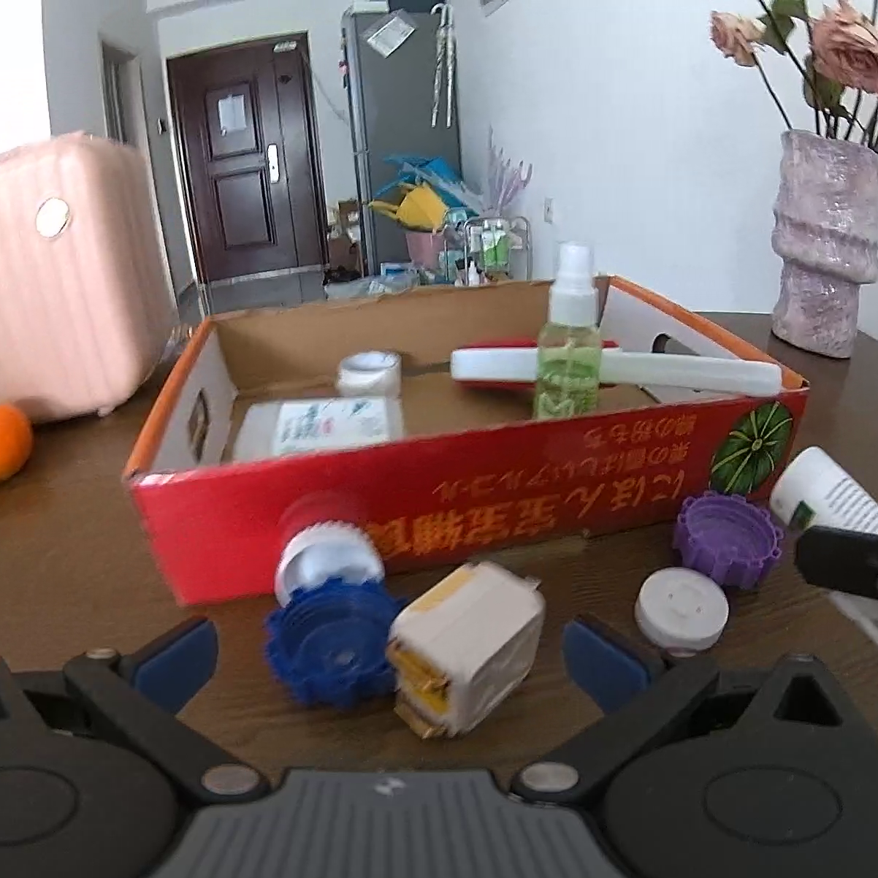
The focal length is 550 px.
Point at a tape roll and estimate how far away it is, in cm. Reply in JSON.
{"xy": [366, 374], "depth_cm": 37.7}
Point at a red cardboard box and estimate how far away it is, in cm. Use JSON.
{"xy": [475, 476], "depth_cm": 21.6}
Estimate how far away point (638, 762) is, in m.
0.06
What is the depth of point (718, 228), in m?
0.86
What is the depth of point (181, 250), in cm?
402.3
